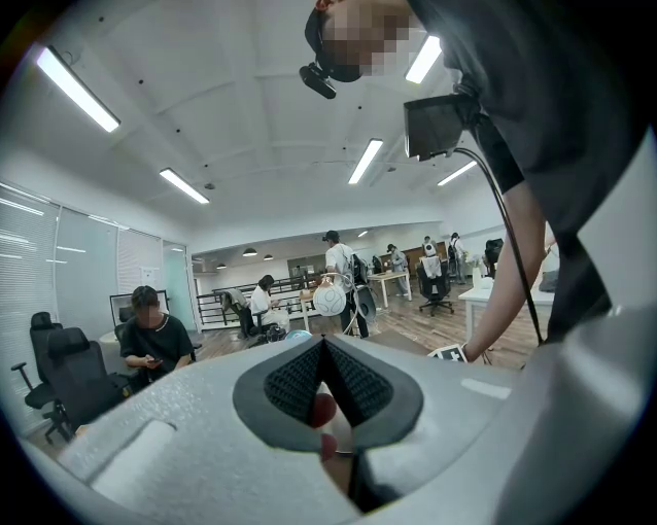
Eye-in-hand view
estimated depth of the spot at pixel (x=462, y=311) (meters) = 2.3
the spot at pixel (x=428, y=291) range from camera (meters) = 2.5
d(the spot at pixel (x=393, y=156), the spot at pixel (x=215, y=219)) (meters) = 4.9
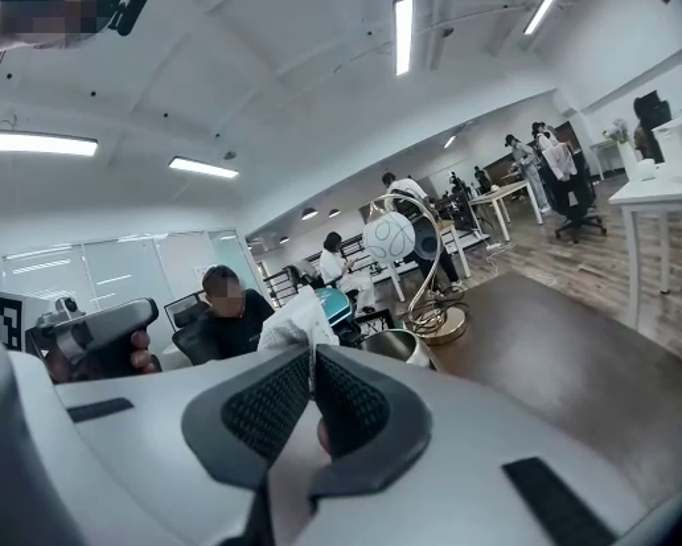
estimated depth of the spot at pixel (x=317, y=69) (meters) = 2.2
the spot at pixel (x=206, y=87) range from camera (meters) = 1.6
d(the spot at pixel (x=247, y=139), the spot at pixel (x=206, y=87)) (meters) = 1.4
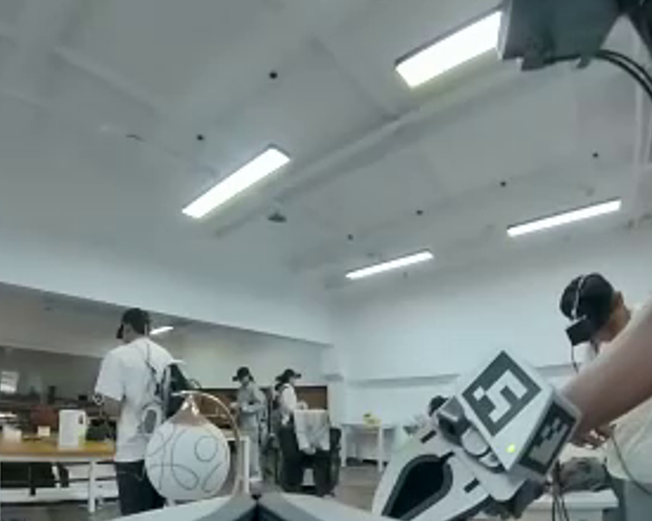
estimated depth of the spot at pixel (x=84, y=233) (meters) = 3.5
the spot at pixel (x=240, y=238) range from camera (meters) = 5.2
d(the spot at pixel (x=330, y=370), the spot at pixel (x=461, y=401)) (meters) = 6.1
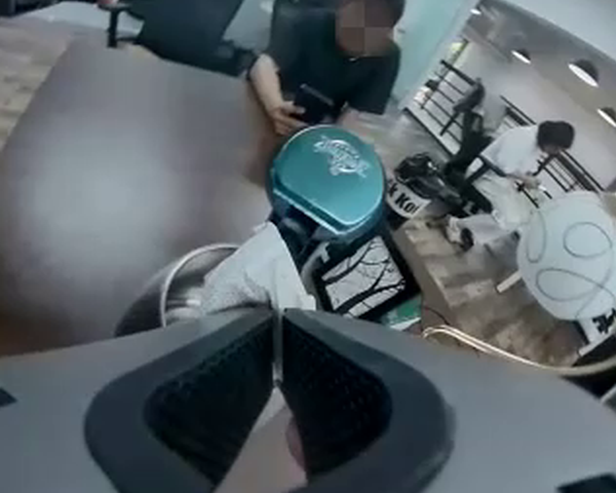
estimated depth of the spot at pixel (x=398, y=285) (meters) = 0.4
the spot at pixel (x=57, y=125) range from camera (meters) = 0.4
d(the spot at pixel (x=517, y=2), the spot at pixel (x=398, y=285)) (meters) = 4.4
